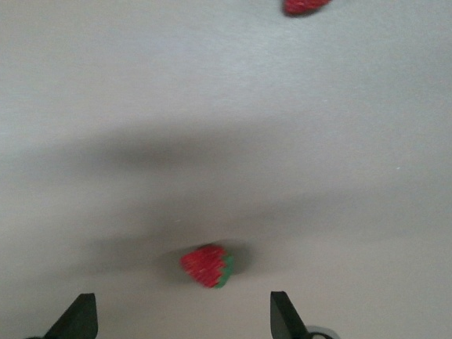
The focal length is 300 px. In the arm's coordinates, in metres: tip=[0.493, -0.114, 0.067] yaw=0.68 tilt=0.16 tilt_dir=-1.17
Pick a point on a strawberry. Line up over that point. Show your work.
Strawberry: pixel (210, 262)
Spot straight below the gripper: (193, 242)
Offset right in the image ≈ 0.012 m
Offset up in the image ≈ -0.010 m
Image right, in the arm's axes = (cos(yaw), sin(yaw)) = (cos(0.68), sin(0.68)) = (0.778, 0.629)
Image up, in the arm's axes = (-sin(yaw), cos(yaw)) = (-0.629, 0.778)
Move = offset right · image right + offset up · image up = 0.012 · (0.778, 0.629) + (-0.010) · (-0.629, 0.778) = (0.016, 0.000) m
New position = tip + move = (0.493, -0.114) + (0.016, 0.000) = (0.509, -0.114) m
Distance to move = √(0.016² + 0.000²) = 0.016 m
Lined up before the move (within 0.02 m)? 0.016 < 0.02, so yes
